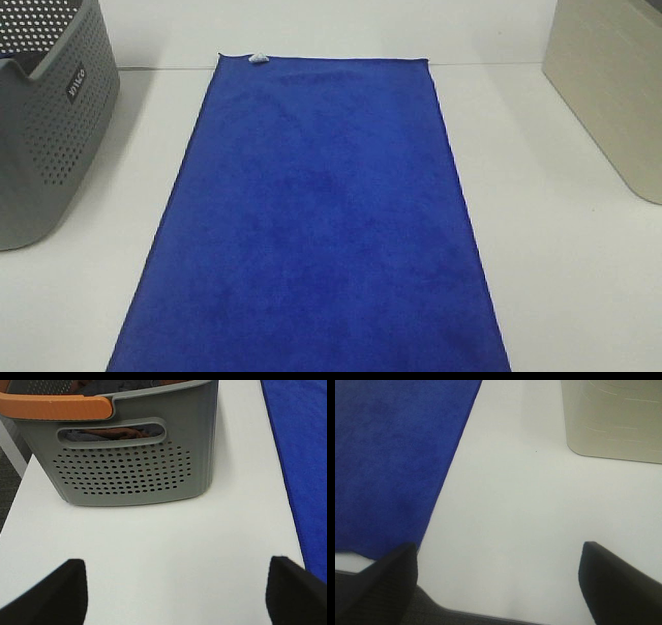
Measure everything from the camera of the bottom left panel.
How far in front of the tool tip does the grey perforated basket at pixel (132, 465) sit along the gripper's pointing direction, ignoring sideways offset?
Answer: About 11.0 inches, forward only.
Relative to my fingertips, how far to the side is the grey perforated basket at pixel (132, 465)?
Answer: 1.9 inches left.
